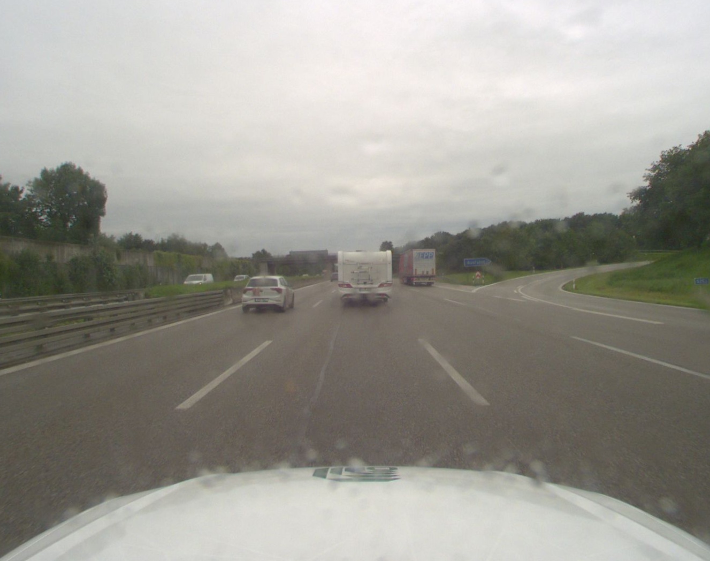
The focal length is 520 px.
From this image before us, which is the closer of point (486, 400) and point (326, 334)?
point (486, 400)

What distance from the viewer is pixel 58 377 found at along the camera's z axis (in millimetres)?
7887

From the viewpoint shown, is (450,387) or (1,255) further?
(1,255)

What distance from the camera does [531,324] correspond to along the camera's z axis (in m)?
14.9

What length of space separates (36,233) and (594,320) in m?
72.3

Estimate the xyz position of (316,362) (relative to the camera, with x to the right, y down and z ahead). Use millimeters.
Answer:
(-683, 1385, 8983)

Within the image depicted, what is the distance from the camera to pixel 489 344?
10774 mm

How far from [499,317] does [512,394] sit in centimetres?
1124

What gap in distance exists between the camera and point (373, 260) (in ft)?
73.2

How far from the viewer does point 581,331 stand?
1312 cm

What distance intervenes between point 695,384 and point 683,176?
50.3m

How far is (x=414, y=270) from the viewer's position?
54.4m

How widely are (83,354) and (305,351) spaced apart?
14.4 feet

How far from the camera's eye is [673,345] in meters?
10.4

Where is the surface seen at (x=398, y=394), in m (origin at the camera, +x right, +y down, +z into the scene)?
(0.53, 1.42, 6.58)

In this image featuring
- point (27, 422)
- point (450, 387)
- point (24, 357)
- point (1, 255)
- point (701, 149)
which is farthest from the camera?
point (701, 149)

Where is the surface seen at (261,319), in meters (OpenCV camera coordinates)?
(-3.40, 1.36, 18.60)

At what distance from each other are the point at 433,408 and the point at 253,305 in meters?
13.5

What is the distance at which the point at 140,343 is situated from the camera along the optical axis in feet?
37.9

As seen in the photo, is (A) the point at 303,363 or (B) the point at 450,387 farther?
(A) the point at 303,363

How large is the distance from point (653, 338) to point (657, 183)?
57666mm

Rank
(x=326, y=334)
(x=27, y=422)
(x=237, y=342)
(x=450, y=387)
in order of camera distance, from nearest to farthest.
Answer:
(x=27, y=422)
(x=450, y=387)
(x=237, y=342)
(x=326, y=334)

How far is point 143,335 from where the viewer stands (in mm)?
13228
